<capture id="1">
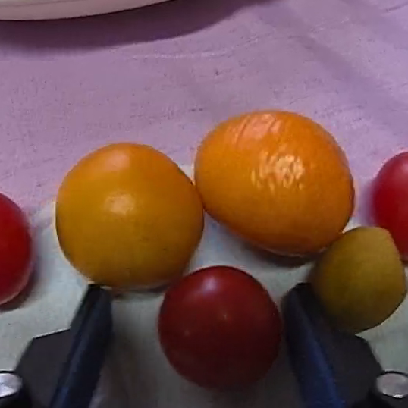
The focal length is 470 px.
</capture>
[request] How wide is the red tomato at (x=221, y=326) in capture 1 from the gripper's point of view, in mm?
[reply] 28
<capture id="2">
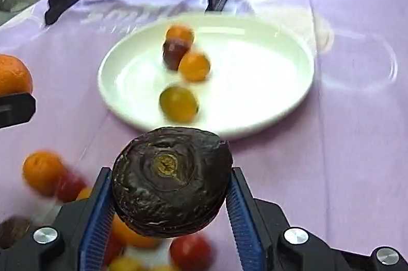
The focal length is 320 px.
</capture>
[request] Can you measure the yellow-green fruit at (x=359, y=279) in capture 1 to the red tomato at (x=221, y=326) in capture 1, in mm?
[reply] 34
